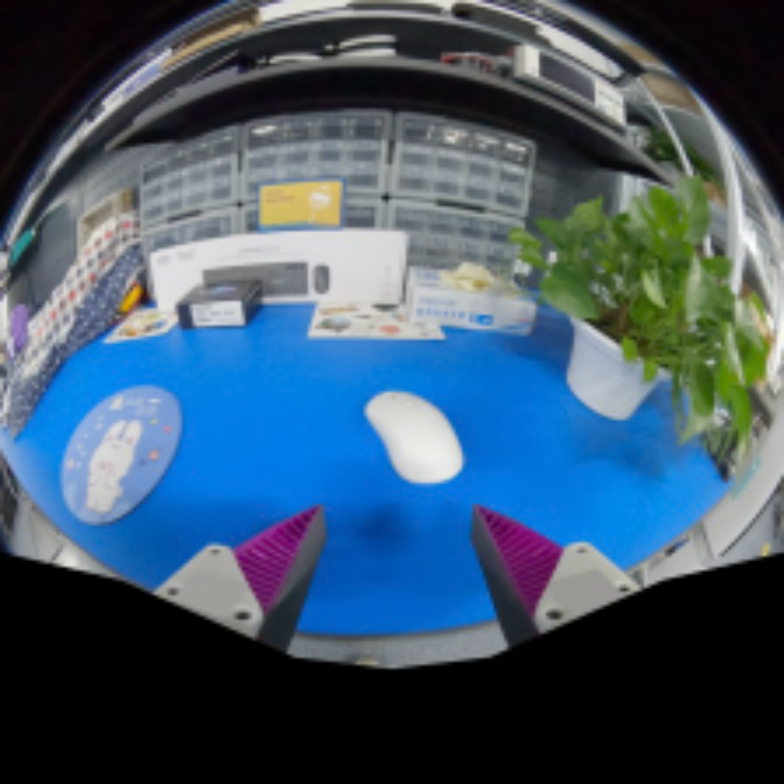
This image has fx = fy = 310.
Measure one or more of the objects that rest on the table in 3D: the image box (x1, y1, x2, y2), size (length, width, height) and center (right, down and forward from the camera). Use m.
1. white computer mouse: [364, 392, 466, 483], [0.103, 0.057, 0.031], [0.019, 0.040, 0.281] m

